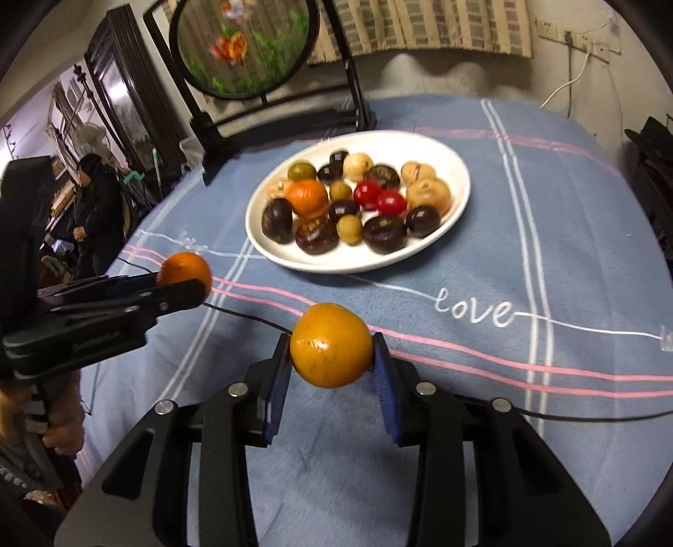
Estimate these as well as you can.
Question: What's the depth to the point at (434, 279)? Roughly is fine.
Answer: approx. 21 cm

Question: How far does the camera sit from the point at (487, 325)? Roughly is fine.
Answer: approx. 17 cm

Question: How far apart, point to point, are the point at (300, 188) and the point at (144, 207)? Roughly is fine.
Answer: approx. 264 cm

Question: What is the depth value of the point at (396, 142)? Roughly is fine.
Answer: approx. 32 cm

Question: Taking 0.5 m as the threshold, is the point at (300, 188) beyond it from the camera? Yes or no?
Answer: no

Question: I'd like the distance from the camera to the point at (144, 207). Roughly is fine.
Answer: approx. 203 cm

